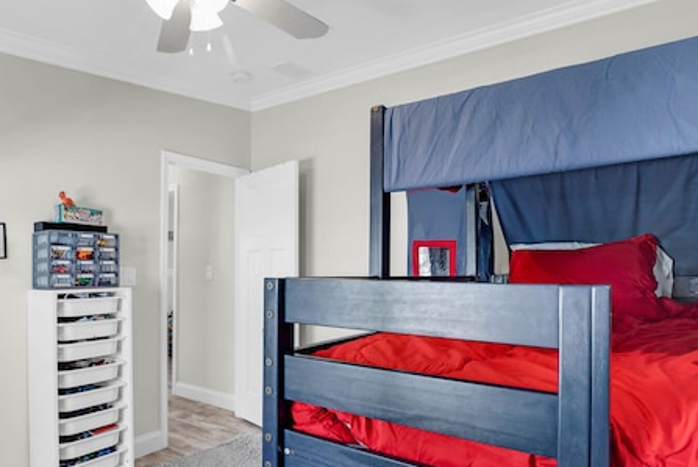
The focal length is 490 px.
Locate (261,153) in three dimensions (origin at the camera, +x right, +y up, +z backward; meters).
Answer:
(-0.72, 0.64, -3.97)

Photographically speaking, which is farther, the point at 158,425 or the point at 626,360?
the point at 158,425

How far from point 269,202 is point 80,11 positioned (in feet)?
5.58

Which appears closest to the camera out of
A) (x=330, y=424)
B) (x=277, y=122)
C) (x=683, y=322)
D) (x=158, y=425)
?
(x=330, y=424)

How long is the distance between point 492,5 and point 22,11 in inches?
94.8

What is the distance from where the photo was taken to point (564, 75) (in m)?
1.49

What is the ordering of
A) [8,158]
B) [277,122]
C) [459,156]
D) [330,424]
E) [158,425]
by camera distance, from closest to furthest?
1. [330,424]
2. [459,156]
3. [8,158]
4. [158,425]
5. [277,122]

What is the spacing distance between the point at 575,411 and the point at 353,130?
285 centimetres

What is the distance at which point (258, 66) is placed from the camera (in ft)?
10.8

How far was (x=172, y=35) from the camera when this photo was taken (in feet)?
6.57

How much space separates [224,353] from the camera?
4.04m

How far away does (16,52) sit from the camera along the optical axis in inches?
103

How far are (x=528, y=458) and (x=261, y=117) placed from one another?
352 centimetres

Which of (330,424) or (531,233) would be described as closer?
(330,424)

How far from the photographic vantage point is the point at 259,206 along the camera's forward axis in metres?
3.75

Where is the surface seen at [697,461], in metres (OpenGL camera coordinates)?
(0.56, -0.37, -0.83)

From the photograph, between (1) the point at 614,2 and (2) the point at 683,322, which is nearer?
(2) the point at 683,322

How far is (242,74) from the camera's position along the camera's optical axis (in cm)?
341

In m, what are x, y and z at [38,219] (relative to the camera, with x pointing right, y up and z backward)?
(-1.78, 0.08, -2.64)

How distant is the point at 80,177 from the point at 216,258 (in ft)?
4.95

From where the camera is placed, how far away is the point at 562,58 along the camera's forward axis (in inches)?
109

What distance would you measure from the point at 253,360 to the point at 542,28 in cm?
285

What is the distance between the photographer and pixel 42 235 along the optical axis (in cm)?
251
